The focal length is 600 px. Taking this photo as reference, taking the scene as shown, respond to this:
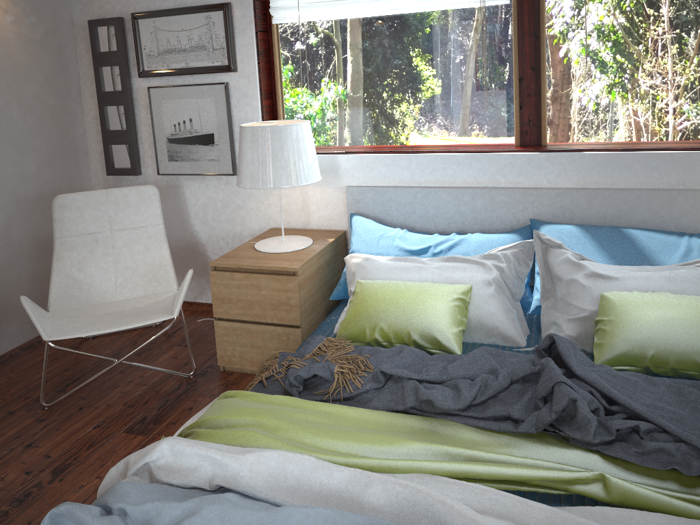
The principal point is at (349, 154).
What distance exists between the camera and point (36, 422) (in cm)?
238

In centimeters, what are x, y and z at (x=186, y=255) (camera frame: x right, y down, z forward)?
(-95, 58, 345)

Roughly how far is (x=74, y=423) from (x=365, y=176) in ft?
5.40

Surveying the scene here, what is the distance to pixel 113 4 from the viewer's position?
3.38 metres

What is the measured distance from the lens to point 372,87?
308 centimetres

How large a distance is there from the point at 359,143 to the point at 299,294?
939 mm

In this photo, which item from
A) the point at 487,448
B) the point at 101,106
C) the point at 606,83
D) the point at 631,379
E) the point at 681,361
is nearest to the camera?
the point at 487,448

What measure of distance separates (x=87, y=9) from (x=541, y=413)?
10.4 ft

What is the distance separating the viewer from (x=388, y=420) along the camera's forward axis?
161 centimetres

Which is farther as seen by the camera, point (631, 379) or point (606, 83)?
point (606, 83)

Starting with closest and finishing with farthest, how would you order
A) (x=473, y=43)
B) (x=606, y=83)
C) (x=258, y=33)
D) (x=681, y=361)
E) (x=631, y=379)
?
1. (x=631, y=379)
2. (x=681, y=361)
3. (x=606, y=83)
4. (x=473, y=43)
5. (x=258, y=33)

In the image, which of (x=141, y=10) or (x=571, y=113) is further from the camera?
(x=141, y=10)

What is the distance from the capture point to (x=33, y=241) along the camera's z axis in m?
3.21

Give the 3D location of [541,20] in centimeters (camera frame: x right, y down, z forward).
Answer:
(88, -61, 274)

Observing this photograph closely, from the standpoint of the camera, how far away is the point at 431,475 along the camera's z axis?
1.38 m

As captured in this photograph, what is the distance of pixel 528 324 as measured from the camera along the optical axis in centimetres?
232

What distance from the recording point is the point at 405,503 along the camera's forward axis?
131 cm

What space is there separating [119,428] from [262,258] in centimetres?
85

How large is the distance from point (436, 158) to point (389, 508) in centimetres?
177

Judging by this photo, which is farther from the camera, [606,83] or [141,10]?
[141,10]

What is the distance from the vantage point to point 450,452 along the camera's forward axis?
4.75 feet

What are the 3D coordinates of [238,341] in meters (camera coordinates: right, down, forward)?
(-0.50, 0.83, 2.64)

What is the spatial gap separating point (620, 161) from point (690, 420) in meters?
1.39
